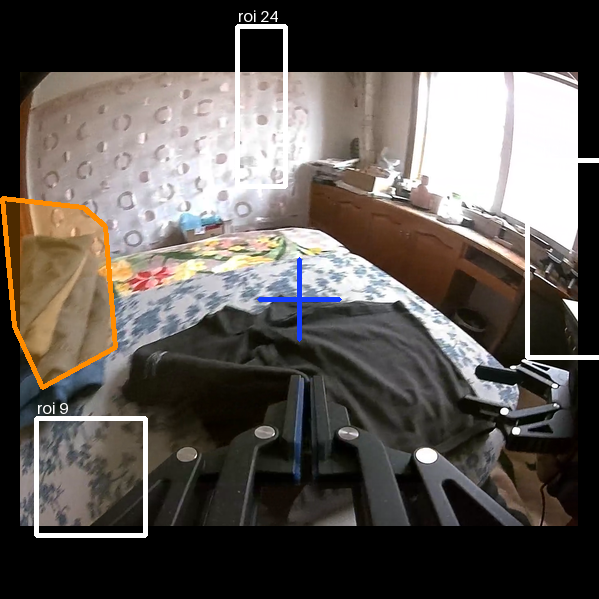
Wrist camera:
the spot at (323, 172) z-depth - 6.7 feet
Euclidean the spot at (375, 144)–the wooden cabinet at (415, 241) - 3.6 feet
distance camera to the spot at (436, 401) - 0.8 feet
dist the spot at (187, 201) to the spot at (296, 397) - 6.7 feet
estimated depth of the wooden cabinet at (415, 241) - 4.6 feet
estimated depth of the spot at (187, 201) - 5.7 feet
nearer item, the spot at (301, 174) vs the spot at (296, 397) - the spot at (296, 397)
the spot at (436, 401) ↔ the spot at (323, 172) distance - 7.2 feet
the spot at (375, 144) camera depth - 6.0 feet
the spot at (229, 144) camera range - 5.4 feet
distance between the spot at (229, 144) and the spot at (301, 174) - 2.3 feet
